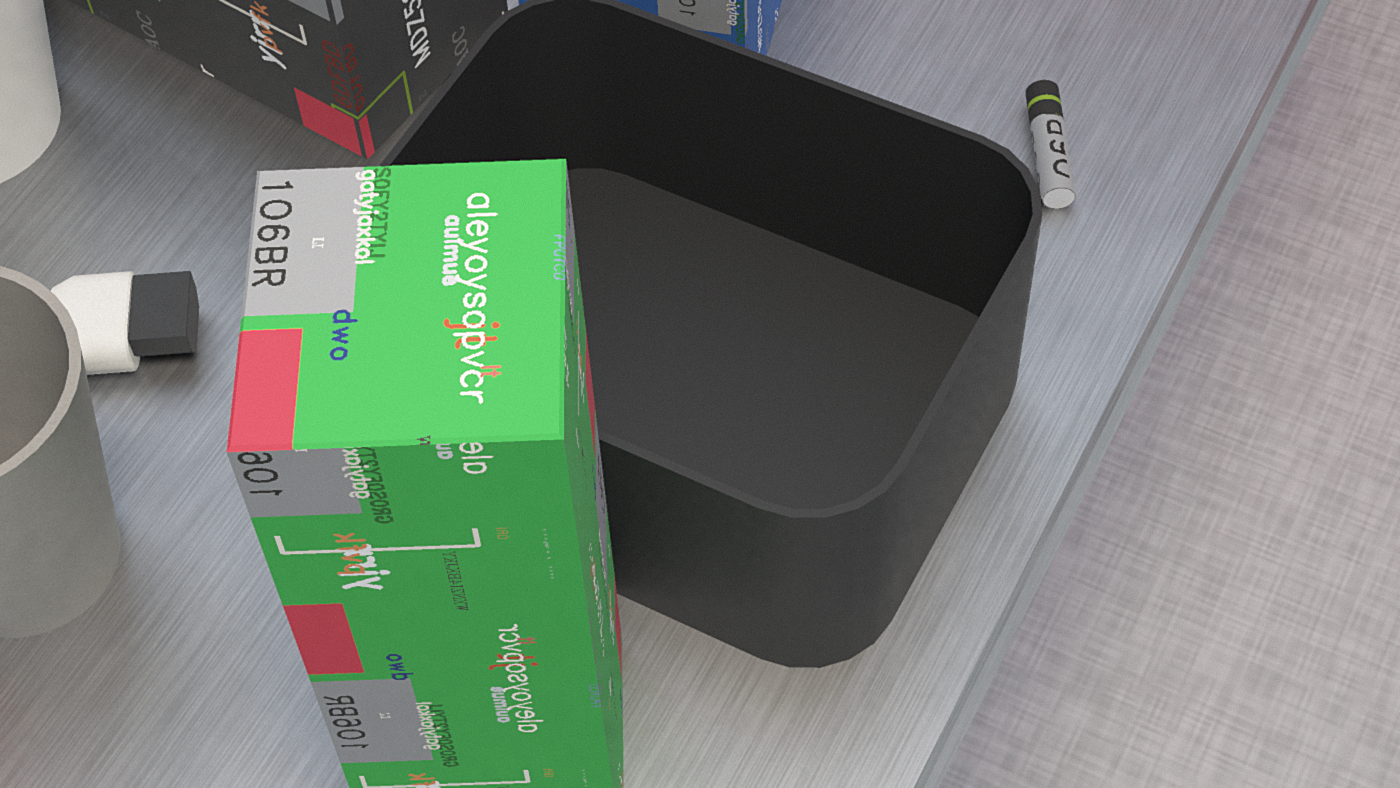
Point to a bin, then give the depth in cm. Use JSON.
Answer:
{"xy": [761, 310], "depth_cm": 66.6}

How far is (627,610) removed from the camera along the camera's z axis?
2.013 feet

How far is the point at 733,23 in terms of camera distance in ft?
2.20

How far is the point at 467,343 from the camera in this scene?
0.42 metres

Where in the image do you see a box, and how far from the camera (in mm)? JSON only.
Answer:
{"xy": [433, 471], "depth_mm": 414}

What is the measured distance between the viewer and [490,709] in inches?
19.41

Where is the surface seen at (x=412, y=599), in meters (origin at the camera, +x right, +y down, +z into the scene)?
(-0.058, 0.041, 0.452)

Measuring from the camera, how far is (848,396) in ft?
2.12

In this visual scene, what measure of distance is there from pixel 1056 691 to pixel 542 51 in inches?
39.47

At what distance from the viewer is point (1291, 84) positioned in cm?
187.3

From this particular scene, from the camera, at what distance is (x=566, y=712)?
1.625 ft

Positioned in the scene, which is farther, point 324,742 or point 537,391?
point 324,742

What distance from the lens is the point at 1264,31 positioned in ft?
2.39

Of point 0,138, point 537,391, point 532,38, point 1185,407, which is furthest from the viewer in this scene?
point 1185,407

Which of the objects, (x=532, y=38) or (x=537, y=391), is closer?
(x=537, y=391)

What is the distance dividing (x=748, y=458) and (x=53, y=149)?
25.0 centimetres

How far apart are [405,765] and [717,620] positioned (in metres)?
0.11

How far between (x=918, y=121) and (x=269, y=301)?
0.24 meters

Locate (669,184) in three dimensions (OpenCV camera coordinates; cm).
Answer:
(-0.9, -6.4, 69.0)
